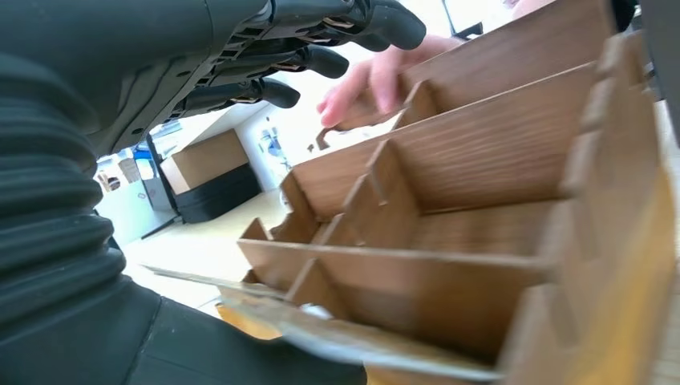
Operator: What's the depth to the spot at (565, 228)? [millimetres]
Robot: 81
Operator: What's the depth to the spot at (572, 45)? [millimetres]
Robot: 157
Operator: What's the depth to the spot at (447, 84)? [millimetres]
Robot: 205
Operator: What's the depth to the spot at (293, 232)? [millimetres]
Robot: 275
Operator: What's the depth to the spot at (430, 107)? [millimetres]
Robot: 218
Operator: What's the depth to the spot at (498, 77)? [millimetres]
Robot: 184
